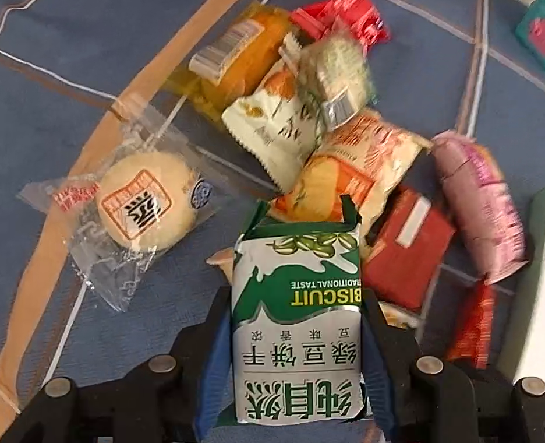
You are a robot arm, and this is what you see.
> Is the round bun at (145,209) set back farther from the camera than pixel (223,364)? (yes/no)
Yes.
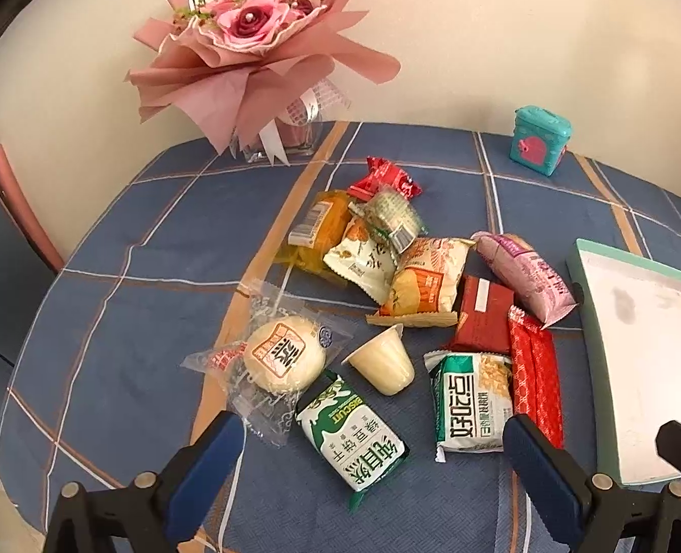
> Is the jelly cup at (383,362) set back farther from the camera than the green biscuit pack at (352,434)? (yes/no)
Yes.
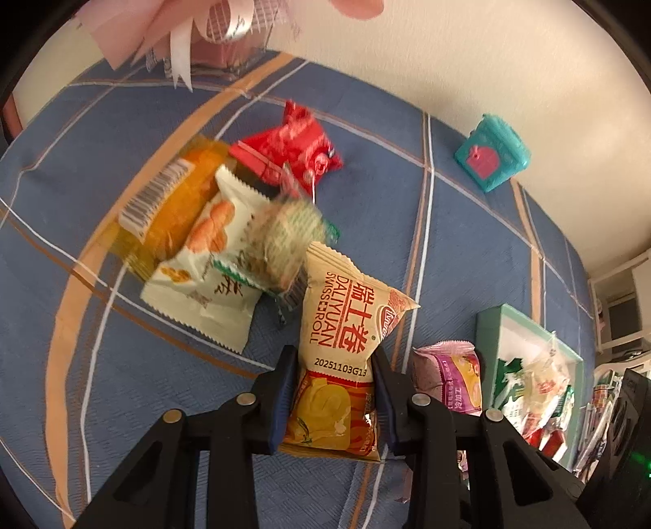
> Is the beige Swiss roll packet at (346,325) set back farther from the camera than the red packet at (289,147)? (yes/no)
No.
